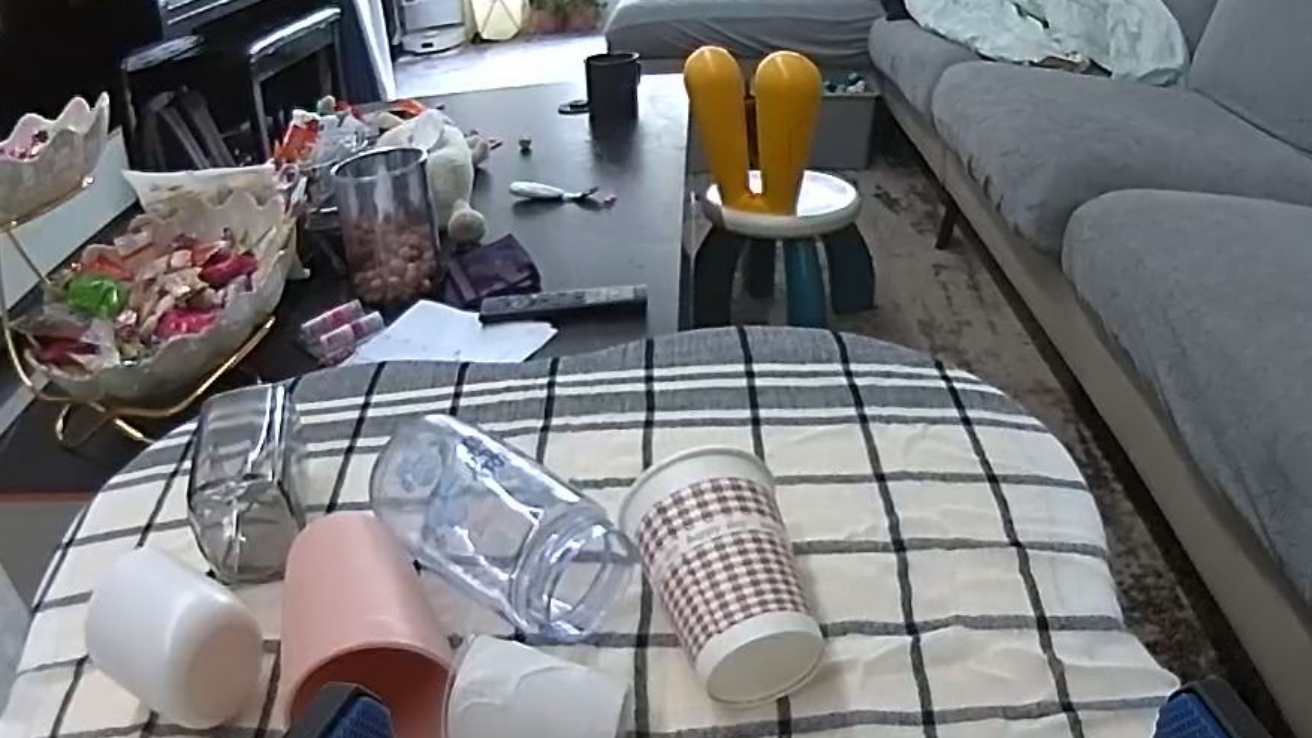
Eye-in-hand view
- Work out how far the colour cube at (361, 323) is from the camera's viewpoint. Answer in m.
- No colour cube in view
- For a 0.02 m opening, is the patterned cup narrow enough?
- No
- Say the depth of the small white paper cup at (537, 702). Answer in m.
- 0.323 m
- Find a pink cup and give the pixel.
- (358, 635)
